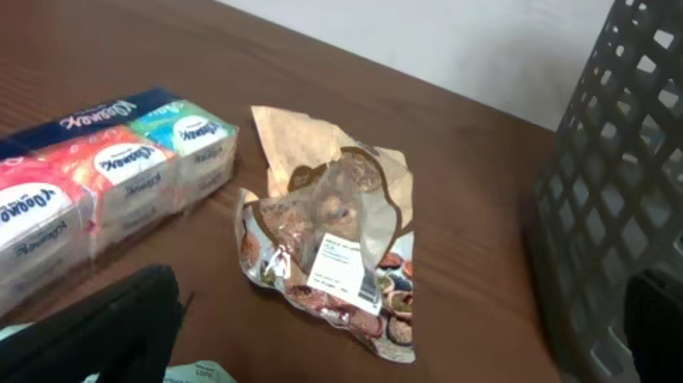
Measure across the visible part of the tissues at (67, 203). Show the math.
True span ≈ 7.8 cm
Edge pixels: (22, 131), (99, 254)
Apparent span = √((99 - 22)² + (254 - 131)²) = 145 px
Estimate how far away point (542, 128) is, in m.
0.63
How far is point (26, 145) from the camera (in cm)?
23.7
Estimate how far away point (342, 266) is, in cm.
28.6
